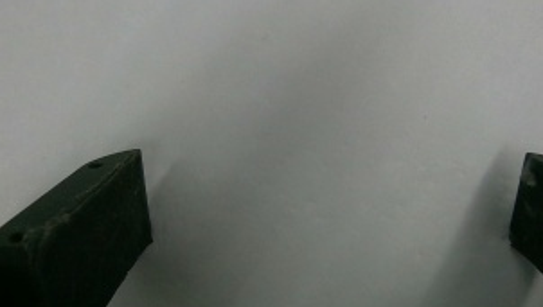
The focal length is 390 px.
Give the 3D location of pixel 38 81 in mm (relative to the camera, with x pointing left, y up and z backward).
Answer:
(64, 20, -110)

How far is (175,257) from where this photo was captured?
98 millimetres

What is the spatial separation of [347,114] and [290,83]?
0.018m

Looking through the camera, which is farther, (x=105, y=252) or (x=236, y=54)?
(x=236, y=54)

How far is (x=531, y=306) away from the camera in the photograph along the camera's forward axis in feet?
0.295

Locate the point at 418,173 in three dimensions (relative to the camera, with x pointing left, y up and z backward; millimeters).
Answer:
(-38, -5, -98)

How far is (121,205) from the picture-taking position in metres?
0.077

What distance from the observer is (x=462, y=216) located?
0.095 metres

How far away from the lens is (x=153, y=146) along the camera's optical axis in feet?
0.342

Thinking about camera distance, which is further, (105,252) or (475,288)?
(475,288)

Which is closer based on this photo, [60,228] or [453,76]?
[60,228]

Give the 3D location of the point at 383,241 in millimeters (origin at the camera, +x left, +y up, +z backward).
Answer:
(-28, -22, -95)

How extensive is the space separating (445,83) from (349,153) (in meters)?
0.033

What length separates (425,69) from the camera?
0.340 ft

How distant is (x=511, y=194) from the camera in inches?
3.76

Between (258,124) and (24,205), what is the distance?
0.206 ft

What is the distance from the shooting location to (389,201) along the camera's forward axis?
97 mm

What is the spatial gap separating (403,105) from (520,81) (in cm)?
3.3

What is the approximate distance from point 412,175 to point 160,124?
6.7 cm

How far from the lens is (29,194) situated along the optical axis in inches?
4.07

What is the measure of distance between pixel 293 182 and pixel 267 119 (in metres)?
0.018
